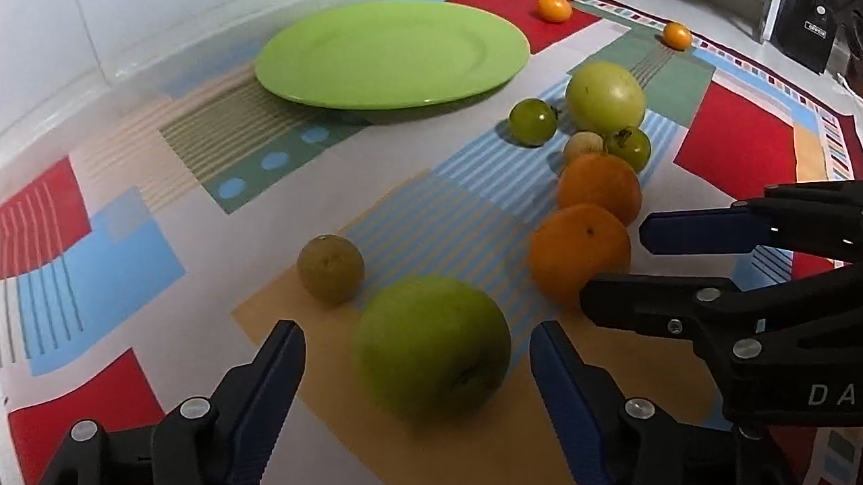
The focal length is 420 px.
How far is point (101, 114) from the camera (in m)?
0.26
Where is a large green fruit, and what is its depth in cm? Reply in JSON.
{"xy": [604, 98], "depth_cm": 21.5}
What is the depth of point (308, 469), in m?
0.12
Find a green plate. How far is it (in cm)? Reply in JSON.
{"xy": [387, 52], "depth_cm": 32.2}
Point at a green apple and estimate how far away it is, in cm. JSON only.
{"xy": [432, 338], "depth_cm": 10.9}
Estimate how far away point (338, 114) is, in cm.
26.9
